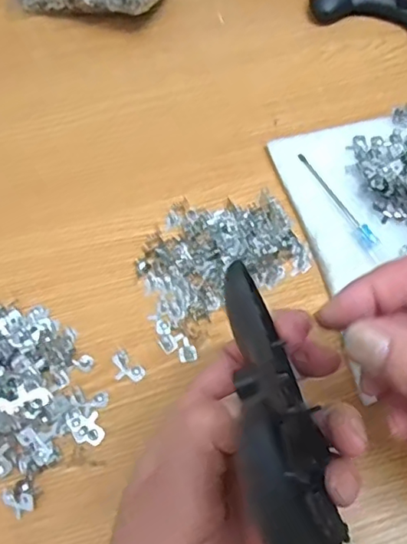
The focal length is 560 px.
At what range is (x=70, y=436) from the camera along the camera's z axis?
311mm

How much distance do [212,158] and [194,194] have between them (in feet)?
0.109

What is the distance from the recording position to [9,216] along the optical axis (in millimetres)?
382

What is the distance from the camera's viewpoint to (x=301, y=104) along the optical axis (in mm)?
415

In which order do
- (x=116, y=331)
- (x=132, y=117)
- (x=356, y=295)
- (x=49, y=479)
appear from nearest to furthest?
(x=356, y=295) < (x=49, y=479) < (x=116, y=331) < (x=132, y=117)

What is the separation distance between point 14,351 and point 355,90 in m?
0.305

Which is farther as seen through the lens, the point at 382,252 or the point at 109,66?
the point at 109,66

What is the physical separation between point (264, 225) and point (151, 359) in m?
0.110

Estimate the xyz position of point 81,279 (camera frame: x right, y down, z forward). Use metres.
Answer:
(-0.077, 0.004, 0.357)

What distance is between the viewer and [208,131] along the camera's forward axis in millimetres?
406

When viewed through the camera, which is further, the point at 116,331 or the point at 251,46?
the point at 251,46

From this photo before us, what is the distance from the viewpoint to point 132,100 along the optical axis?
0.418 meters

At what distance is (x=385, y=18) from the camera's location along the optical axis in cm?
44.5

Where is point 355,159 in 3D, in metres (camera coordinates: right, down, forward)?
(0.105, -0.078, 0.376)

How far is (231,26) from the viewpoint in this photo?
45.7cm

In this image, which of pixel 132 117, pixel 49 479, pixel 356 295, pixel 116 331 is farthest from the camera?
pixel 132 117

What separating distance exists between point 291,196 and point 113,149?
0.134 metres

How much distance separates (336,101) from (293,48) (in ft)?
0.217

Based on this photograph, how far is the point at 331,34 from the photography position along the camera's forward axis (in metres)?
0.449

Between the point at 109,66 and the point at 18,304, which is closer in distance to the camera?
the point at 18,304

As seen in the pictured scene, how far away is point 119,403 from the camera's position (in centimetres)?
32.0

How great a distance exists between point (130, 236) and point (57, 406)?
11.5 centimetres

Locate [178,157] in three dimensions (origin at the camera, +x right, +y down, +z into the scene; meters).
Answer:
(-0.017, -0.082, 0.396)
